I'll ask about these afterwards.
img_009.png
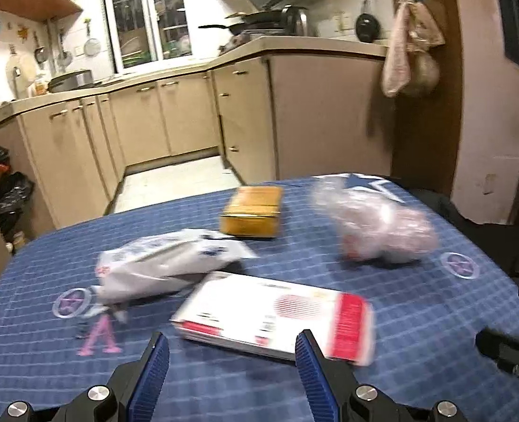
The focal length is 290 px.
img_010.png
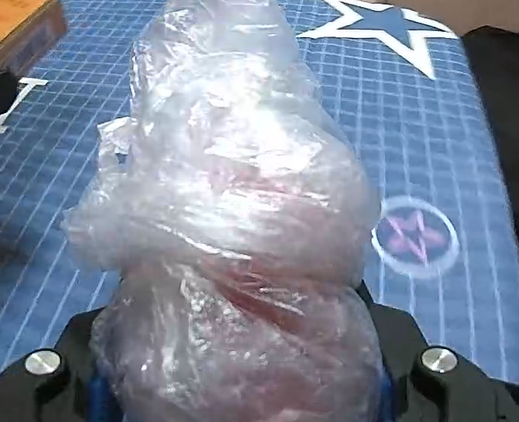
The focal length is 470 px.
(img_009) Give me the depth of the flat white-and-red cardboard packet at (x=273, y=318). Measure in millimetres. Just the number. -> 178
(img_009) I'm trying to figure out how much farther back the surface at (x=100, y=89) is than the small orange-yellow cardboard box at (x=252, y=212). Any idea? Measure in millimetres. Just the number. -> 1472
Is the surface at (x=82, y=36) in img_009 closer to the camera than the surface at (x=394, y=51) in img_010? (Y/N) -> N
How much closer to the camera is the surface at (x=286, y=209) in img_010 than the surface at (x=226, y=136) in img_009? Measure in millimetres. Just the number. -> 1762
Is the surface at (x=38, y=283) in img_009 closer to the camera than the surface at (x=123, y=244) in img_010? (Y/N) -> N
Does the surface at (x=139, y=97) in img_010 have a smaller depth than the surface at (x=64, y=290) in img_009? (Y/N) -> Y
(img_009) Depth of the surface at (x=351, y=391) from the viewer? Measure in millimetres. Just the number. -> 71
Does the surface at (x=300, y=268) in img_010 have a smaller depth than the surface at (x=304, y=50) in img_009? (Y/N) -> Y
